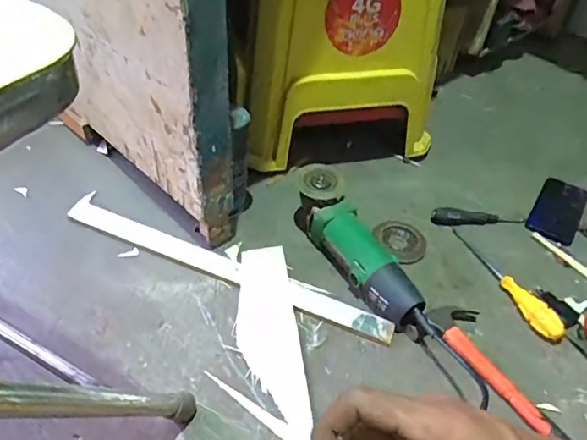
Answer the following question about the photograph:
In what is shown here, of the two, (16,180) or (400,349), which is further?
(16,180)

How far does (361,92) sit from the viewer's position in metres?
0.82

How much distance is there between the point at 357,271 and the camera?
0.69m

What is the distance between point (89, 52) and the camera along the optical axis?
711 millimetres

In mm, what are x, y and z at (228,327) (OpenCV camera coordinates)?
(-82, 136, 650)

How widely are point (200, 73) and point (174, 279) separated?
0.29 metres

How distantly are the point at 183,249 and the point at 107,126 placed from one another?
238 millimetres

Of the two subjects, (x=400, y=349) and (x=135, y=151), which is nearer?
(x=400, y=349)

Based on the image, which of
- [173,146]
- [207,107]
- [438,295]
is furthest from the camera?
[438,295]

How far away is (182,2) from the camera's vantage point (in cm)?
49.7

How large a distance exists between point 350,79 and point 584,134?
2.475 ft

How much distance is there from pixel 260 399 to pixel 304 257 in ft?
0.76

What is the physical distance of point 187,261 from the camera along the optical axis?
0.72 metres

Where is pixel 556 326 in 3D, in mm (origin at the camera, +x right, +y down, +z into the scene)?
(353, 142, 689)

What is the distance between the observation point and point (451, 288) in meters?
0.75

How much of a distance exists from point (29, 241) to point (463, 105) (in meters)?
0.92

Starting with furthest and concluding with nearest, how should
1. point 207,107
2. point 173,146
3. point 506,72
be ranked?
point 506,72 → point 173,146 → point 207,107

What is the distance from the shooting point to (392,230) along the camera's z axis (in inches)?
31.57

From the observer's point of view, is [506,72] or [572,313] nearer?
[572,313]

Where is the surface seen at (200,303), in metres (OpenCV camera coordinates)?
(-0.123, 0.111, 0.682)

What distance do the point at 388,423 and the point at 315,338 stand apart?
38.4 cm

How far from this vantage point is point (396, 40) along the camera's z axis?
31.74 inches

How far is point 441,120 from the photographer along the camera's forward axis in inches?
45.43
